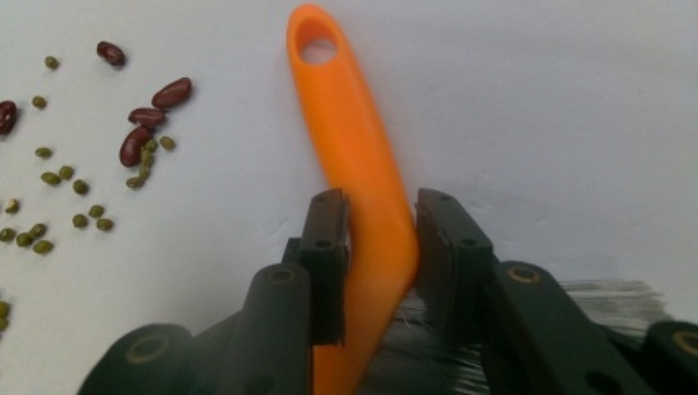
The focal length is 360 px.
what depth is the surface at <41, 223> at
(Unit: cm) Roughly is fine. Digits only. 13
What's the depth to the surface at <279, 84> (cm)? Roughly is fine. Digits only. 14
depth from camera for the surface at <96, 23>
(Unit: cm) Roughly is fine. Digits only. 16
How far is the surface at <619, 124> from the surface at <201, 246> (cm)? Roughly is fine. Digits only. 15
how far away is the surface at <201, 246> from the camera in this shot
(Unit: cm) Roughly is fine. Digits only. 12
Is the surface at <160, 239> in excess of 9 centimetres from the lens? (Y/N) Y
